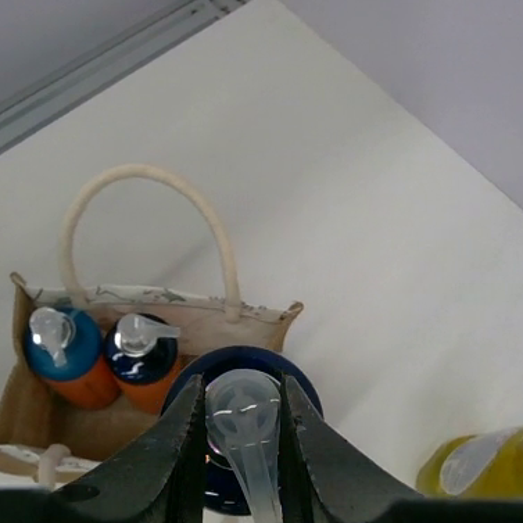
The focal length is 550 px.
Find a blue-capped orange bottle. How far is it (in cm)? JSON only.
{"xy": [61, 340], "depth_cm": 36.7}
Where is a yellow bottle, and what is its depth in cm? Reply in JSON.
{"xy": [515, 464], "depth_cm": 37.9}
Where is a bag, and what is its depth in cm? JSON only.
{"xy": [38, 429], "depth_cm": 43.7}
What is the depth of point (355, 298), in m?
0.586
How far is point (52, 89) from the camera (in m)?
0.661
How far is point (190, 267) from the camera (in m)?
0.579
